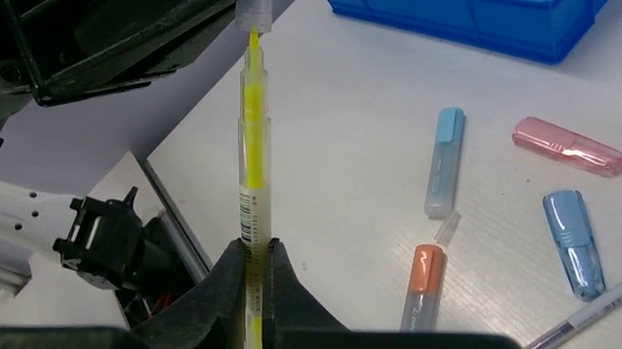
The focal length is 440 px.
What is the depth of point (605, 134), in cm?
35.8
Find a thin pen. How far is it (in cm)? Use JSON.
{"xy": [577, 322], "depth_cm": 30.5}
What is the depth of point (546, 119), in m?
0.392
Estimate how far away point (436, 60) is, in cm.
49.7
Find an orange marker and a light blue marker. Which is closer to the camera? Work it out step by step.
Orange marker: at (422, 287), depth ≈ 36.5 cm
Light blue marker: at (445, 161), depth ≈ 41.7 cm
Compare the depths: 36.5 < 41.7
Answer: orange marker
